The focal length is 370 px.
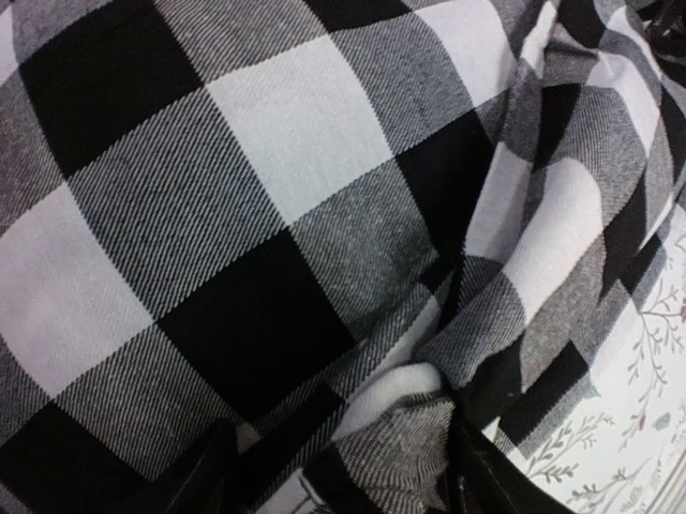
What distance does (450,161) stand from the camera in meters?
0.11

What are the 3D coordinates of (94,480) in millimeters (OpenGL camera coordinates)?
(-68, -63, -72)

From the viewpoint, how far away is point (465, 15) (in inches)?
4.38

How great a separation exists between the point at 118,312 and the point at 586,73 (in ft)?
0.55

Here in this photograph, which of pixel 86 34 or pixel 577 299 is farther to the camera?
pixel 577 299

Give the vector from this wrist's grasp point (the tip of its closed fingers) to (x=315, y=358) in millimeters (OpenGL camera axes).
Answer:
(-7, 24, -1)

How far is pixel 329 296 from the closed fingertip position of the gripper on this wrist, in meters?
0.04

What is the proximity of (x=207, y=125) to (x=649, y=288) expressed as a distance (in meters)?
0.21

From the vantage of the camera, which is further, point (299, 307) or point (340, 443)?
point (299, 307)

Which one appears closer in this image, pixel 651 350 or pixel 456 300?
pixel 456 300

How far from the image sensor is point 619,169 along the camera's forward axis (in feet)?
0.30

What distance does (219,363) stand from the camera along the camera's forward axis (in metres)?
0.09

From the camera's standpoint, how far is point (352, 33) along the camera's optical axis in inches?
3.78

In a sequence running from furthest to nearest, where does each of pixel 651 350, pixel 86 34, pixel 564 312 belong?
pixel 651 350 > pixel 564 312 > pixel 86 34

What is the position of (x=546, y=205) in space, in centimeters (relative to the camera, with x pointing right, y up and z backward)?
(5.7, 1.3, -8.9)

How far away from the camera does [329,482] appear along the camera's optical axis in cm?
6.5

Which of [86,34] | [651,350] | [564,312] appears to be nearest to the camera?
[86,34]

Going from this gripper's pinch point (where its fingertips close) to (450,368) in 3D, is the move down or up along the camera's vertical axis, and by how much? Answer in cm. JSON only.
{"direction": "up", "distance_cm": 2.4}

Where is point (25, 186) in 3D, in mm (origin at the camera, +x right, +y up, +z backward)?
(-78, 16, -66)

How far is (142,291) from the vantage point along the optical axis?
0.08 meters

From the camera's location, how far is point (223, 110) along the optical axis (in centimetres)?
8.3

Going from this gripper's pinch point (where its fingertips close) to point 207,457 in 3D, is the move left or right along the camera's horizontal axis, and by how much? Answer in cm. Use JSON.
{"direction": "left", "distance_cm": 3.1}

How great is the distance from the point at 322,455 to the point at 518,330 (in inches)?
2.19

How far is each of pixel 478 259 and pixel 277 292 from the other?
0.176 ft

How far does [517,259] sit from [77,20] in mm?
135

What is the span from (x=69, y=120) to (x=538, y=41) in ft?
0.54

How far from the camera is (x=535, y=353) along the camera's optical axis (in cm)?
9.2
